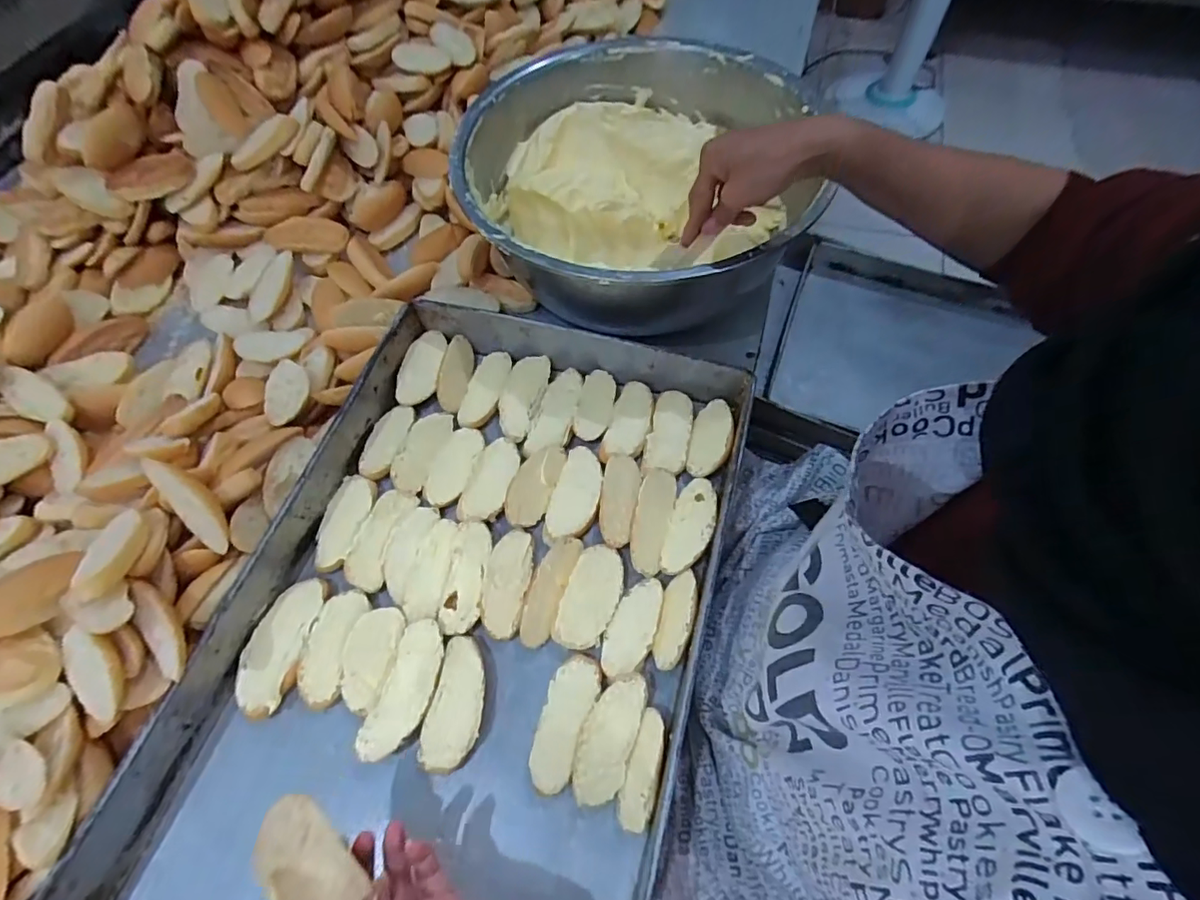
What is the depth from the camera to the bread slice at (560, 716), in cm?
41.7
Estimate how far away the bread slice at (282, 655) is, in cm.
44.5
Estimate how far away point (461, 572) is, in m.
0.457
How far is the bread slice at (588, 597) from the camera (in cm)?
45.4
